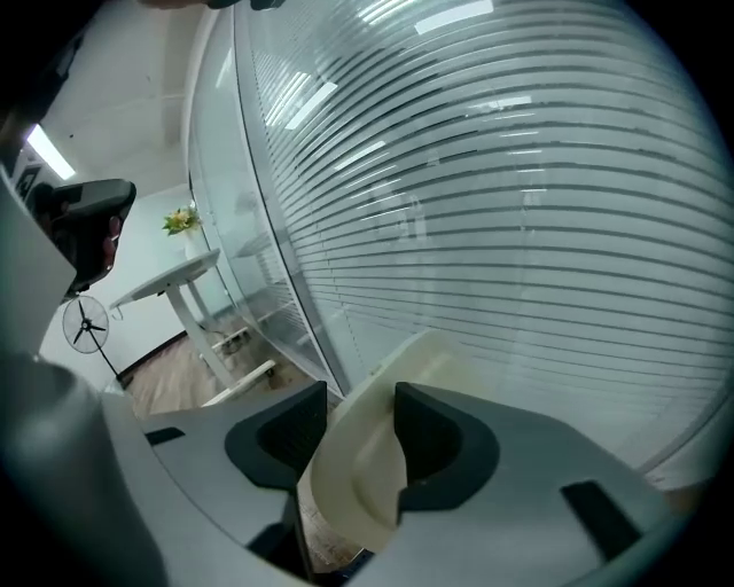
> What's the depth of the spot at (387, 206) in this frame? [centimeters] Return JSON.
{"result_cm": 22.8}
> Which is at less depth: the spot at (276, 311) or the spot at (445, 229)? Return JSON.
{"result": "spot at (445, 229)"}
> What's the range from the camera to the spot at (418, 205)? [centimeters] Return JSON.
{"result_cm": 20.1}
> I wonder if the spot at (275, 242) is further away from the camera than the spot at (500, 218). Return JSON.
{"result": true}
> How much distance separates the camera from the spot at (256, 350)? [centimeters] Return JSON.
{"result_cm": 106.5}
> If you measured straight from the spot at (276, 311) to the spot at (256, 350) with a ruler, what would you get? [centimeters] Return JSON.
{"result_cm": 58.3}
